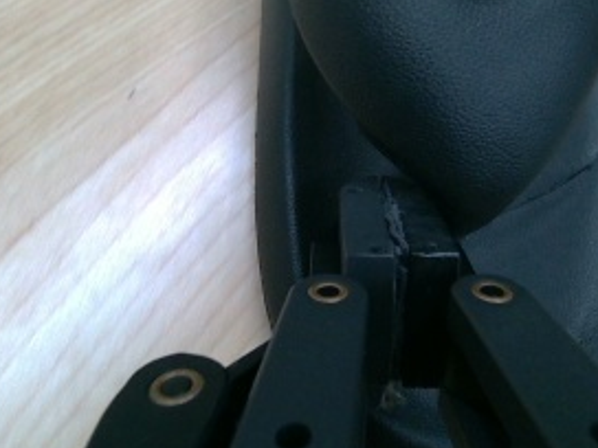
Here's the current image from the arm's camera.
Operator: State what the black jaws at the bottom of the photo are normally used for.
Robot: Gripping and holding objects
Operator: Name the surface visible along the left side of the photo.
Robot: Light wood-grain surface
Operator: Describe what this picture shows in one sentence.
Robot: A black gripper with brass-coloured rings at its joints reaches toward a dark, leather-like item resting on a light wood-grain surface.
Operator: Which is more close to camera, the point seen at (480,80) or the point at (78,429)? Answer in a sentence.
Robot: Between the point seen at (480,80) and the point at (78,429), the one that comes first in depth is the point seen at (480,80).
Operator: Need the closer of the point at (513,124) and the point at (174,31) to the camera. Answer in a sentence.
Robot: Of the point at (513,124) and the point at (174,31), nearest the camera position is the point at (513,124).
Operator: How far is the point at (242,288) from where the picture was taken? Answer in a sentence.
Robot: The distance between the lens and the point at (242,288) is 11.8 cm.
